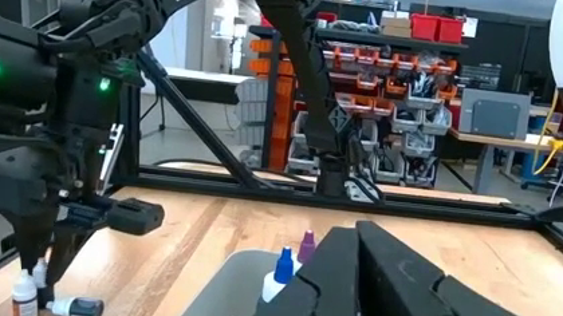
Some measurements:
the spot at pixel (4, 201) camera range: 33.5 centimeters
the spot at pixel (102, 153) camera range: 40.1 centimeters
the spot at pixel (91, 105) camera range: 38.0 centimeters
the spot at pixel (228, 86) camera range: 402.8 centimeters
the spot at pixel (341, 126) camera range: 70.3 centimeters
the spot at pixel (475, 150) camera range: 254.9 centimeters
